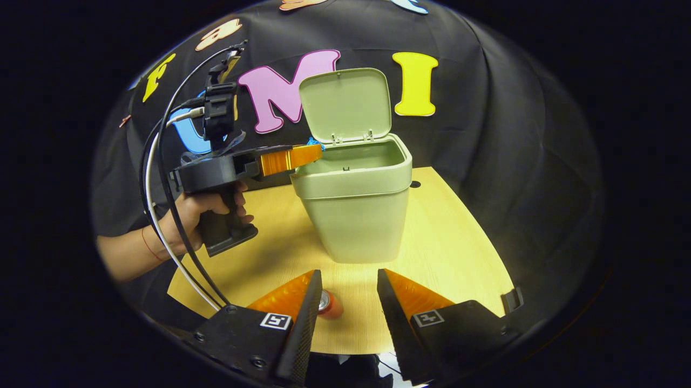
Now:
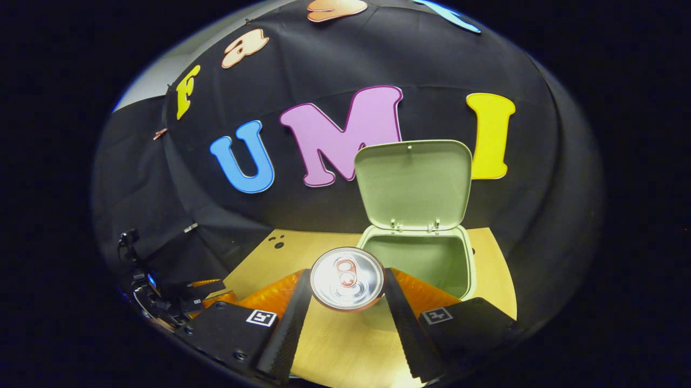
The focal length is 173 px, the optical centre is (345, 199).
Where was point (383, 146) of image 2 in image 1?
[318, 76]
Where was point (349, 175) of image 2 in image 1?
[295, 118]
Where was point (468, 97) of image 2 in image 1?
[394, 55]
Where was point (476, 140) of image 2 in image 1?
[402, 86]
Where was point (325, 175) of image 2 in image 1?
[274, 121]
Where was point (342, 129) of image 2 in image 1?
[290, 82]
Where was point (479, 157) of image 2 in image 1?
[406, 98]
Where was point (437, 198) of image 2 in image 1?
[365, 111]
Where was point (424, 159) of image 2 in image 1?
[351, 82]
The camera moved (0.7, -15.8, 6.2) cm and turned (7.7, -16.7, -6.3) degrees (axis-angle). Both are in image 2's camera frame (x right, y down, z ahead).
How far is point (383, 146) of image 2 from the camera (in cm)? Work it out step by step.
Match in image 1: (318, 76)
Lens distortion: too large to triangulate
Depth by eye ≈ 24.5 cm
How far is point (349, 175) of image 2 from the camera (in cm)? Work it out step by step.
Match in image 1: (295, 118)
Lens distortion: too large to triangulate
Depth by eye ≈ 50.7 cm
